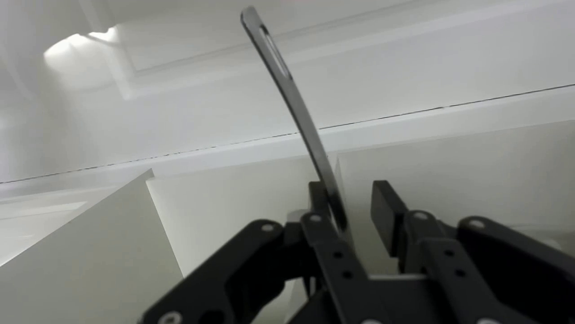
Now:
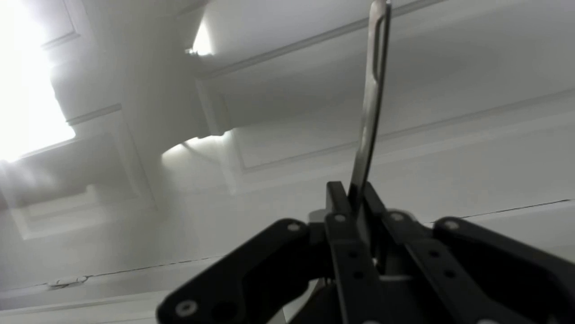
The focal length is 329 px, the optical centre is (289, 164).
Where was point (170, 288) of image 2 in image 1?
[80, 192]
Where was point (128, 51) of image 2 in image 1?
out of view
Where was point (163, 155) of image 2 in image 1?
[46, 53]
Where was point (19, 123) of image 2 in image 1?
out of view
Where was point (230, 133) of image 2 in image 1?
[114, 30]
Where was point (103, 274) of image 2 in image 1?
[11, 180]
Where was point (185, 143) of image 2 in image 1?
[67, 40]
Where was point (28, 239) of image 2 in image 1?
out of view
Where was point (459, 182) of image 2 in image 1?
[349, 88]
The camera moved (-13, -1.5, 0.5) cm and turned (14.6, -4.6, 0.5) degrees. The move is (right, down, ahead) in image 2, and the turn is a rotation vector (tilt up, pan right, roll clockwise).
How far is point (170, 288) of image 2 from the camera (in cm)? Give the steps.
In image 1: (80, 192)
Lens distortion: small
With the camera's turn undone = (80, 192) rotated by (-14.6, 4.6, -0.5) degrees = (106, 279)
Shift in x = 106 - 170 = -64 px
Pixels from centre = 106 - 289 = -183 px
Depth = (focal length · move right - pixels from centre · move ahead) / shift = (329 · (-13) - (-183) · 0.5) / (-64) = (-4277 - (-91.5)) / (-64) = -4185.5 / (-64) = 65.4 cm
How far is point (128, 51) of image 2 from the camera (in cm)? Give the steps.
In image 1: out of view, so can't triangulate
Estimated depth ≈ 57.2 cm
